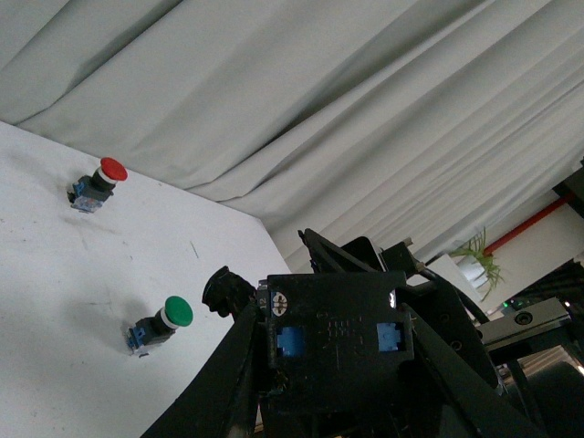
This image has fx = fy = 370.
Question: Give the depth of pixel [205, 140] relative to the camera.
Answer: Close to 66.4 cm.

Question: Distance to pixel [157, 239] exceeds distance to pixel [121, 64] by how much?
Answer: Estimated 13.1 cm.

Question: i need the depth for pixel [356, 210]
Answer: Depth: 121.1 cm.

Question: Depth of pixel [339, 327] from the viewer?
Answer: 7.9 cm, roughly.

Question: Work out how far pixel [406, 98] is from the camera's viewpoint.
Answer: It's 78.9 cm away.

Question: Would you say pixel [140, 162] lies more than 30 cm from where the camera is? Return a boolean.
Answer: True

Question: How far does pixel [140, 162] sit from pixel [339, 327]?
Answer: It's about 64.2 cm.

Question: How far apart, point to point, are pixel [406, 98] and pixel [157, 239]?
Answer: Best guess: 59.0 cm.

